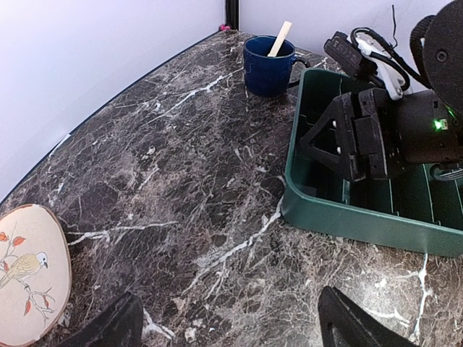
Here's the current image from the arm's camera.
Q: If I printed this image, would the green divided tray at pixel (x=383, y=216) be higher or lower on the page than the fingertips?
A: Higher.
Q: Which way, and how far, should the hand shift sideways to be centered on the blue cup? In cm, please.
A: 6.9 centimeters to the right.
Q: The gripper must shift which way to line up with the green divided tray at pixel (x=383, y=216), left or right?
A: Right.
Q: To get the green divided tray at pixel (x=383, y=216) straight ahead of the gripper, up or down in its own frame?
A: Down.
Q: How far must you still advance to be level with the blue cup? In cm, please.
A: 35.9 centimeters.
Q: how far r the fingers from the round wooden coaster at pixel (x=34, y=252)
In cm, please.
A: 31.1 centimeters.
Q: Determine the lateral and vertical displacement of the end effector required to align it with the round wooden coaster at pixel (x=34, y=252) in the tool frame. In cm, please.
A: 25.9 centimeters to the left, 11.5 centimeters down.
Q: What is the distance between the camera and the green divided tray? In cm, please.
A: 19.7 centimeters.
